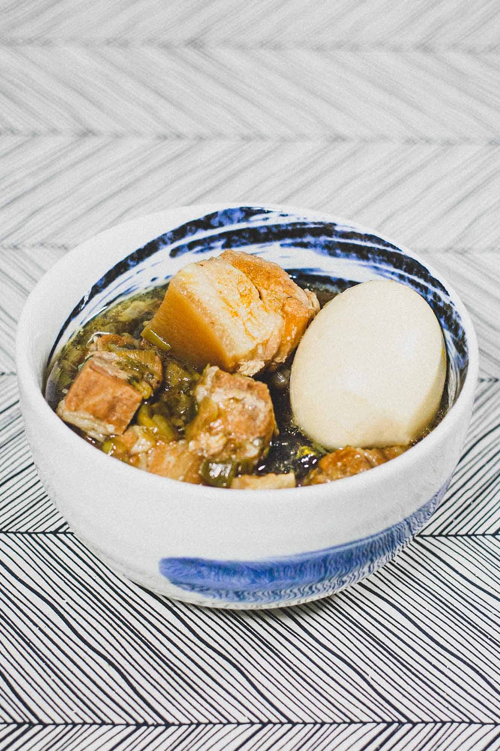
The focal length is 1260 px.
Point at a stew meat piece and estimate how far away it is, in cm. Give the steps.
Location: (233, 313)
Edges: (150, 320), (318, 308)
Span in the image = √((318 − 150)² + (320 − 308)²) = 168 px
Actual span ≈ 5.3 cm
Depth = focal length × actual span / span in the image = 1260 × 5.3 / 168 = 39.8 cm
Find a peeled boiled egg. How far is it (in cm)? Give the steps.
Location: (368, 368)
Edges: (325, 447), (412, 290)
Span in the image = √((412 − 325)² + (447 − 290)²) = 179 px
Actual span ≈ 5.5 cm
Depth = focal length × actual span / span in the image = 1260 × 5.5 / 179 = 38.7 cm
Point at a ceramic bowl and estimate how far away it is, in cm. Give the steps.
Location: (238, 520)
Edges: (61, 261), (385, 561)
Span in the image = √((385 − 61)² + (561 − 261)²) = 442 px
Actual span ≈ 12.6 cm
Depth = focal length × actual span / span in the image = 1260 × 12.6 / 442 = 35.9 cm
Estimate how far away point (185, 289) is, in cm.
39.0
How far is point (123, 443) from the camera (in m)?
0.369
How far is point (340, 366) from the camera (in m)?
0.385
